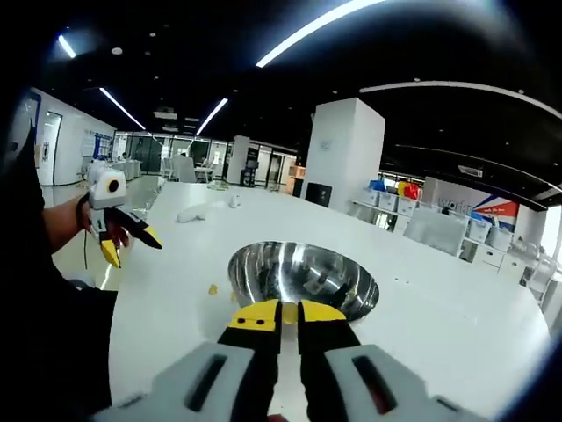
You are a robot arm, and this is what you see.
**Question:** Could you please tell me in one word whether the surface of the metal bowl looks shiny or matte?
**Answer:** Shiny

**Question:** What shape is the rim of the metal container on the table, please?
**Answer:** Round, like a circle

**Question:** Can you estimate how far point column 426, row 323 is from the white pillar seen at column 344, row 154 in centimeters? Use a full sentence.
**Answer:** A straight line from the white pillar seen at column 344, row 154 to point column 426, row 323 would be 299.7 cm long.

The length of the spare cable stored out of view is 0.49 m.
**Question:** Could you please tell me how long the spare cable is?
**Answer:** The spare cable is 0.49 m long.

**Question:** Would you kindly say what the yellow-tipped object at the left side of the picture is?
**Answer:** It is a hand-held gripper with black and yellow fingers.

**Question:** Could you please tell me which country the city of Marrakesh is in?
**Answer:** Marrakesh is in Morocco.

